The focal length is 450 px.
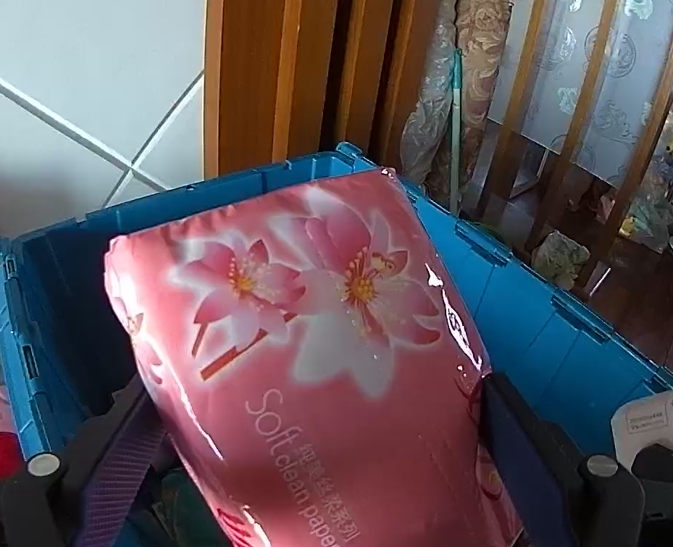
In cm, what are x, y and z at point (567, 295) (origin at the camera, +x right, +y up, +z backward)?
(20.7, -2.1, -36.2)

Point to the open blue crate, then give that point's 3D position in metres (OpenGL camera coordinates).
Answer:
(553, 322), at (0.197, -0.046, -0.372)

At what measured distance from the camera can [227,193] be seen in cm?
46.8

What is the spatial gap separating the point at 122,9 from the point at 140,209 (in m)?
0.436

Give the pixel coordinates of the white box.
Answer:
[655, 420]

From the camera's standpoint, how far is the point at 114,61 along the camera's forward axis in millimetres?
625

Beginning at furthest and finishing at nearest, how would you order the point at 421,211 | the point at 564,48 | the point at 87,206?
the point at 564,48 > the point at 87,206 > the point at 421,211

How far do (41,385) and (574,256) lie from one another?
4.915ft

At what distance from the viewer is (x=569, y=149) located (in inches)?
46.62

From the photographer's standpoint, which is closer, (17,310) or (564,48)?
(17,310)

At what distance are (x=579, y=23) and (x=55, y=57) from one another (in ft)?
4.283

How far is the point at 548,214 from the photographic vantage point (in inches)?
53.24

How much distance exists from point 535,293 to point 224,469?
36.6 centimetres

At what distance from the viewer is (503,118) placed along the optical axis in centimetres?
130.2

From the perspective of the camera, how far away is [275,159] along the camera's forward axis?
0.844 metres

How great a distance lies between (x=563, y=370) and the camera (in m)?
0.372

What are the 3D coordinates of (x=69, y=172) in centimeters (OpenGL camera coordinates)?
(-47.7, 17.8, -68.2)

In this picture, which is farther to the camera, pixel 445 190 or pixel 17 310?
pixel 445 190

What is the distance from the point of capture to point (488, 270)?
41.5 cm
